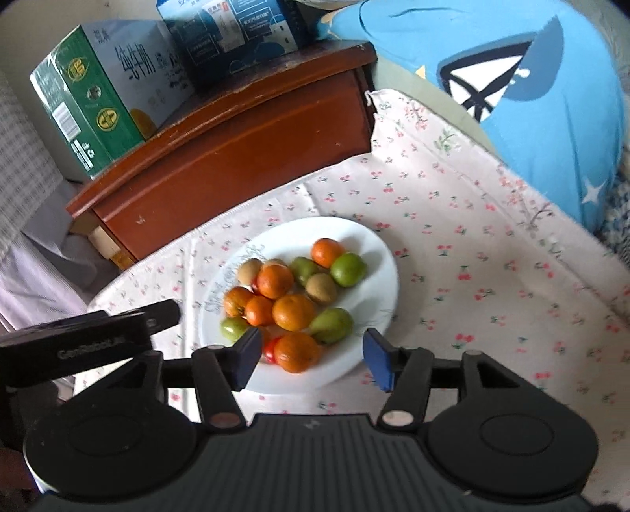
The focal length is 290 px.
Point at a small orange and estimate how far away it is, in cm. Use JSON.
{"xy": [327, 249], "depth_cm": 27.9}
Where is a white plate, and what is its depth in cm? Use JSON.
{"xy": [370, 303], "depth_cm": 25.0}
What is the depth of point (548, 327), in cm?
17.6
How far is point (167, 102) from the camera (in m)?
0.391
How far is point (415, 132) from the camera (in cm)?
29.5
